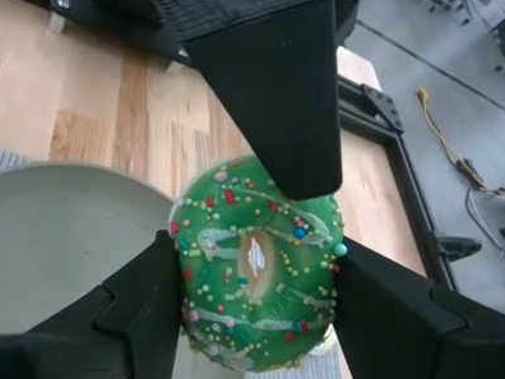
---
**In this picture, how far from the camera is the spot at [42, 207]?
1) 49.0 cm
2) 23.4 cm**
2) 23.4 cm

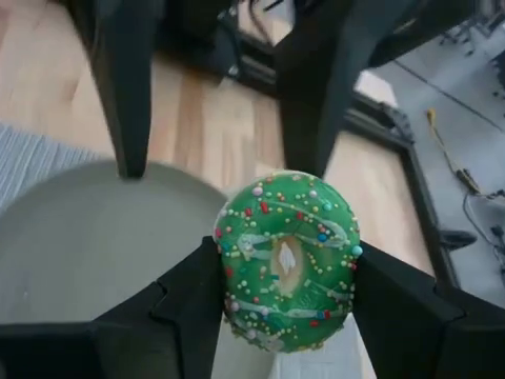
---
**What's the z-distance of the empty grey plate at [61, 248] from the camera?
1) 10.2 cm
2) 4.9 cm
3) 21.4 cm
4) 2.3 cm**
3) 21.4 cm

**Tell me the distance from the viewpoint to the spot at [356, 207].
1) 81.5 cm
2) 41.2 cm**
2) 41.2 cm

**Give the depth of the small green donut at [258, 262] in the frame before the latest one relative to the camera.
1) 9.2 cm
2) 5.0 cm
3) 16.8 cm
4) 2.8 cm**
1) 9.2 cm

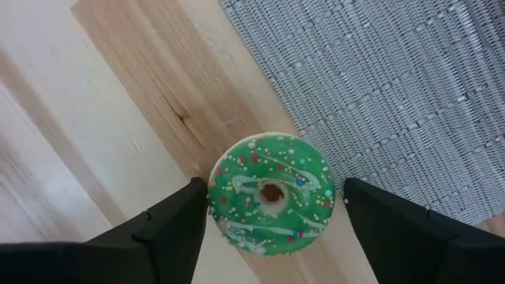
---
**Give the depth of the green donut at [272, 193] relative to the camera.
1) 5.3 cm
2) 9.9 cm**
2) 9.9 cm

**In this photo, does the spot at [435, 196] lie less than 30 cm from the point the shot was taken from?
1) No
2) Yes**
2) Yes

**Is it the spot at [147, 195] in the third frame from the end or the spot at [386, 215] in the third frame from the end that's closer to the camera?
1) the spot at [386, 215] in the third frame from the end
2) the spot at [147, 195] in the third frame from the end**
2) the spot at [147, 195] in the third frame from the end

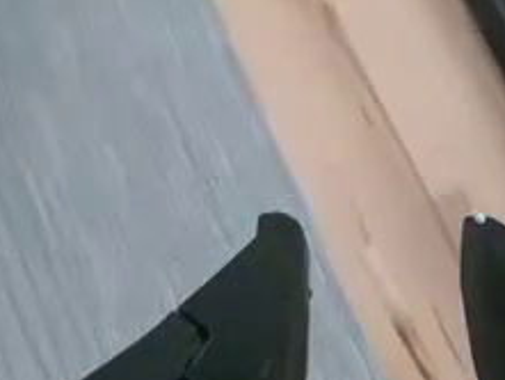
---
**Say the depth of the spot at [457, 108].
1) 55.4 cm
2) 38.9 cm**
2) 38.9 cm

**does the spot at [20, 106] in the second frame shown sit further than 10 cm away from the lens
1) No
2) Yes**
2) Yes

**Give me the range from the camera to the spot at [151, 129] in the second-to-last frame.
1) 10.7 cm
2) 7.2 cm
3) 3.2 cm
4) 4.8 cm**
1) 10.7 cm

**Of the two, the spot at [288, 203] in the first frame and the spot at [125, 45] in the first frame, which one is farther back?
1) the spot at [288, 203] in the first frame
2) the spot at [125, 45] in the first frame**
2) the spot at [125, 45] in the first frame

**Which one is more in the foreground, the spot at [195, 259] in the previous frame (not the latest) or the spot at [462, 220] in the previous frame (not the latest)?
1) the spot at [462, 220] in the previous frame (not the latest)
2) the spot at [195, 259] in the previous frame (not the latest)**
2) the spot at [195, 259] in the previous frame (not the latest)

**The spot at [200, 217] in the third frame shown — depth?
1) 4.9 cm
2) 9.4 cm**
2) 9.4 cm

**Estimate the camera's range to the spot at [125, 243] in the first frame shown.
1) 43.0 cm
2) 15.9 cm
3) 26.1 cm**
3) 26.1 cm

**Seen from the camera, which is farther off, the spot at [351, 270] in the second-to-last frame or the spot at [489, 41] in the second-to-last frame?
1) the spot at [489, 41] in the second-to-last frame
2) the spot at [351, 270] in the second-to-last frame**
2) the spot at [351, 270] in the second-to-last frame

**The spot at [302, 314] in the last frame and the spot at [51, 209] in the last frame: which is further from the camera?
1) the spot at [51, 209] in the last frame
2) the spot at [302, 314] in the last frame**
1) the spot at [51, 209] in the last frame

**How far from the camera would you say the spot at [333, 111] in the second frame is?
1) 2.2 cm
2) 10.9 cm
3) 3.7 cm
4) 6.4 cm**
2) 10.9 cm

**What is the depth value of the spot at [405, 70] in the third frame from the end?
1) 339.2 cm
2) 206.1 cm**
1) 339.2 cm

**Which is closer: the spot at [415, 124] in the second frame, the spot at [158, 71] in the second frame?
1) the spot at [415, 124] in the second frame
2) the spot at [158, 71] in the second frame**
2) the spot at [158, 71] in the second frame

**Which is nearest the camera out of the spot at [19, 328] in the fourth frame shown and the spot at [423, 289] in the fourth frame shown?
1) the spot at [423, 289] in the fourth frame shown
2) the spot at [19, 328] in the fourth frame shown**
2) the spot at [19, 328] in the fourth frame shown

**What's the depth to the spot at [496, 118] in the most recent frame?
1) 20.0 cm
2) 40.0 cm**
2) 40.0 cm

